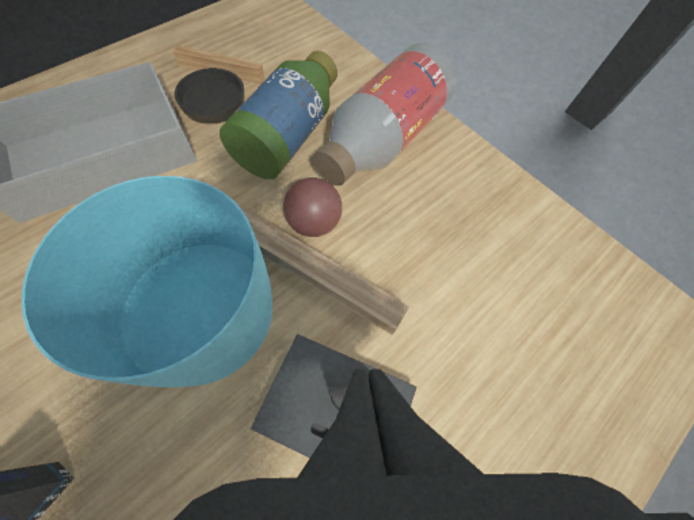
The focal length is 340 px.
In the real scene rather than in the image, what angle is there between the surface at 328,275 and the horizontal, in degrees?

0

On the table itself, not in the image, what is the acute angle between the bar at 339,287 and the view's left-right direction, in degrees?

32

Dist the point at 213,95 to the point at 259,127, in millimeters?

116

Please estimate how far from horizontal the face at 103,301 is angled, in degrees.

86

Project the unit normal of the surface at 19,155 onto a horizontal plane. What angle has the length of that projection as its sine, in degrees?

0

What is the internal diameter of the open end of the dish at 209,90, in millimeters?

56

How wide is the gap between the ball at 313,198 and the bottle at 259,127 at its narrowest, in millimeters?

20

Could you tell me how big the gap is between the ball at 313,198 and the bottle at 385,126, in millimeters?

8

